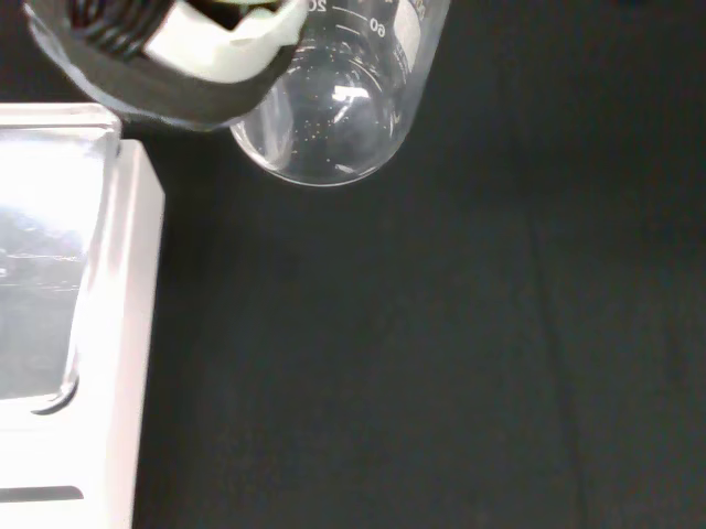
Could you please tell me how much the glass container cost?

Sorry, the photo can't show that.

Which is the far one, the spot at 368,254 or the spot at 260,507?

spot at 368,254

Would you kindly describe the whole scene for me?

A white device with a shiny metal plate sits at the left on a dark surface. A clear glass container with printed markings is near the top, beside a dark and white object at the edge of the view. The rest of the surface looks mostly empty.

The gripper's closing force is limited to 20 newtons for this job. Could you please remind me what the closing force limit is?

The closing force limit is 20 newtons.

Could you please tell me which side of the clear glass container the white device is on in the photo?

To its left.

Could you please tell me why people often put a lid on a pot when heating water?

A lid keeps heat in, so the water boils sooner.

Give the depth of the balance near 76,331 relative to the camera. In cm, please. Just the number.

28.5

